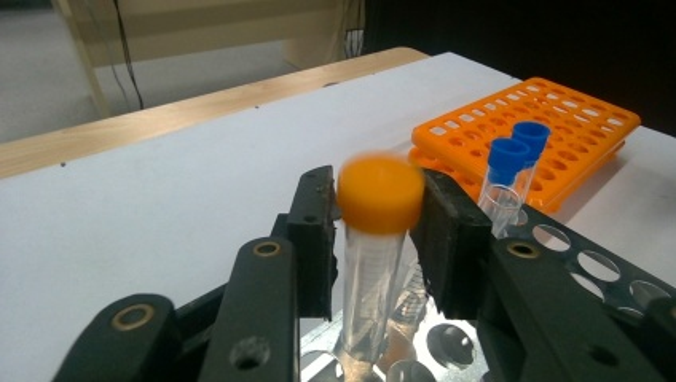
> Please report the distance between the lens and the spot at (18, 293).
The camera sees the spot at (18, 293) at a depth of 21.1 cm.
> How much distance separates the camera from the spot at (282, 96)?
The range from the camera to the spot at (282, 96) is 48.4 cm.
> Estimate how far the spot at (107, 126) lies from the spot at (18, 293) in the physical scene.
In the real scene, the spot at (18, 293) and the spot at (107, 126) are separated by 23.9 cm, point to point.
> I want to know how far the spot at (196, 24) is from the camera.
Seen from the camera, the spot at (196, 24) lies at a depth of 138.8 cm.
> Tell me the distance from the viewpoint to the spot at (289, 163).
The spot at (289, 163) appears at a camera distance of 33.6 cm.
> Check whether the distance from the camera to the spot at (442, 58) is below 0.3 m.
No.
